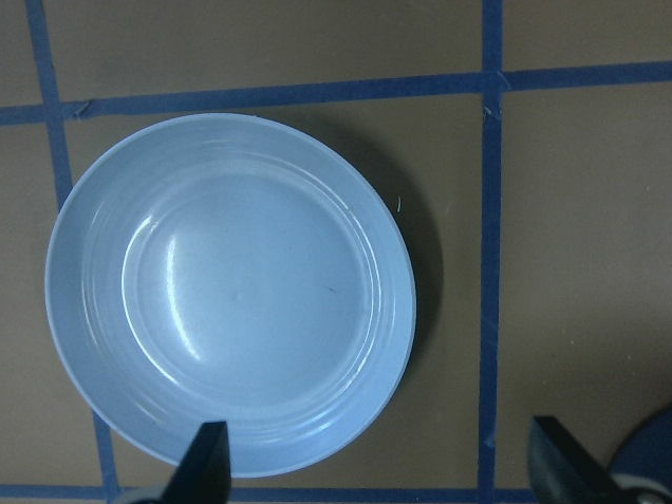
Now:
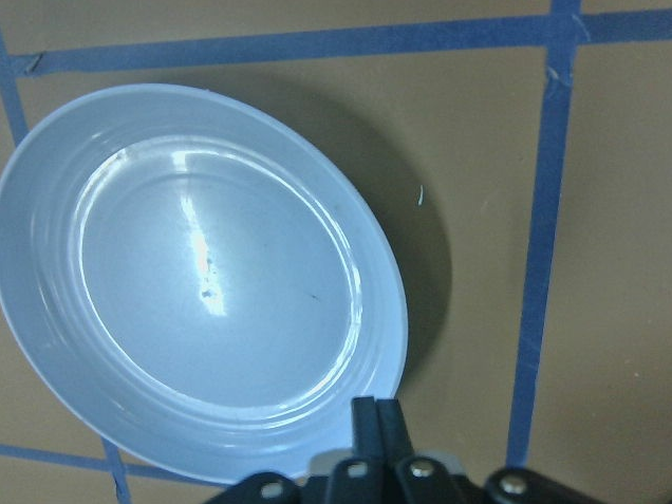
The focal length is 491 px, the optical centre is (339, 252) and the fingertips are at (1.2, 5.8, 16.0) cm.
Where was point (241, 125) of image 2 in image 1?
[275, 143]
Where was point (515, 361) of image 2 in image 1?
[479, 340]
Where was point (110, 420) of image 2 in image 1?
[143, 429]
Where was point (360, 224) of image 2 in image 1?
[371, 221]
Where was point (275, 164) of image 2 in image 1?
[301, 176]
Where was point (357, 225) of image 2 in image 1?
[367, 222]
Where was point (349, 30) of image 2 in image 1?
[342, 82]
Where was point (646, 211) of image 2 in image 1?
[562, 209]
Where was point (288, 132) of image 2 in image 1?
[317, 143]
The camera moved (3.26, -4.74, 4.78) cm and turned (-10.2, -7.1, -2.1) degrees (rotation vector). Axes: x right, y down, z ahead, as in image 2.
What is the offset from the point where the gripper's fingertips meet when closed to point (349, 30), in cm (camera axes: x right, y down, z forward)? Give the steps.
In image 1: (342, 82)
Lens distortion: small
Corrected for the turn = (342, 82) rotated by (10.2, 7.1, 2.1) degrees = (415, -24)
Disparity in x = 415 - 349 = 66 px
Pixels from centre = 415 - 339 = 76 px
Depth = (focal length · move right - pixels from centre · move ahead) / disparity = (491 · 3.26 - 76 · 4.78) / 66 = (1600.66 - 363.28) / 66 = 1237.38 / 66 = 18.7 cm
Right of the camera = (x - centre x) · depth / focal length = (349 - 339) · 18.7 / 491 = 0.4 cm
Down from the camera = (y - centre y) · depth / focal length = (30 - 252) · 18.7 / 491 = -8.5 cm
Offset = (right, down, depth) - fingertips = (0.4, -8.5, 18.7) - (1.2, 5.8, 16.0) = (-0.8, -14.3, 2.7) cm
Between the fingers? no
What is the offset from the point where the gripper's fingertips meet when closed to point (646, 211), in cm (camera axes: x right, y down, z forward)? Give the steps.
In image 1: (562, 209)
Lens distortion: small
Corrected for the turn = (562, 209) rotated by (10.2, 7.1, 2.1) degrees = (652, 123)
Disparity in y = 123 - 211 = -88 px
Pixels from centre = 123 - 252 = -129 px
Depth = (focal length · move down - pixels from centre · move ahead) / disparity = (491 · (-4.74) - (-129) · 4.78) / (-88) = (-2327.34 - (-616.62)) / (-88) = -1710.72 / (-88) = 19.4 cm
Right of the camera = (x - centre x) · depth / focal length = (646 - 339) · 19.4 / 491 = 12.1 cm
Down from the camera = (y - centre y) · depth / focal length = (211 - 252) · 19.4 / 491 = -1.6 cm
Offset = (right, down, depth) - fingertips = (12.1, -1.6, 19.4) - (1.2, 5.8, 16.0) = (10.9, -7.4, 3.4) cm
Between the fingers? no
